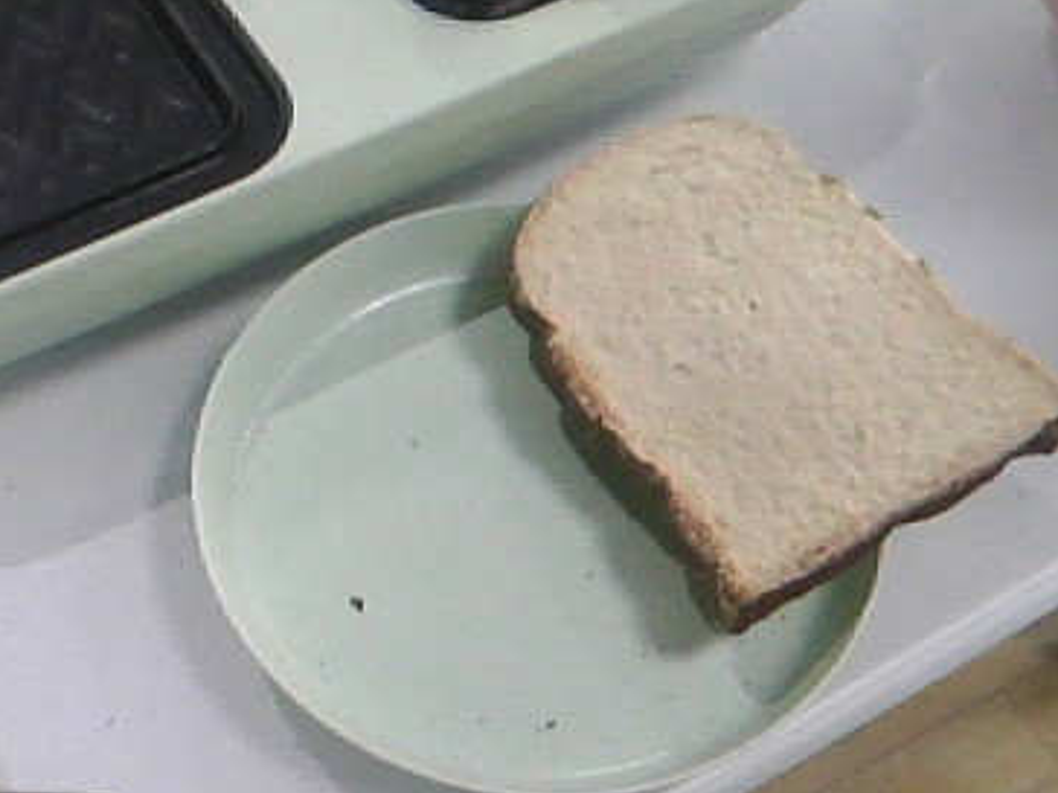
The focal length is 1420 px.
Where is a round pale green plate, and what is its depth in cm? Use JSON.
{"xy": [434, 579], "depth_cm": 38.6}
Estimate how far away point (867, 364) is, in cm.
38.2
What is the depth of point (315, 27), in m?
0.404
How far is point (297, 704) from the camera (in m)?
0.373
